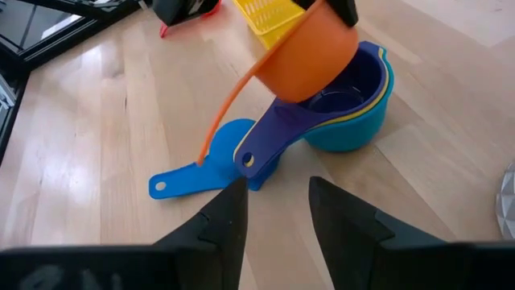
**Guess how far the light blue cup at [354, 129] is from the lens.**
Somewhere near 19.7 cm.

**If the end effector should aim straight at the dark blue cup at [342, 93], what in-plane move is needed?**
6.9 cm to the right and 1.5 cm up in the gripper's own frame.

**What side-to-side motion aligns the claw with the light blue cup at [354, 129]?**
6.3 cm to the right to line up with the light blue cup at [354, 129].

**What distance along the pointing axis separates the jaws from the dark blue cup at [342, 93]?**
15.0 cm forward.

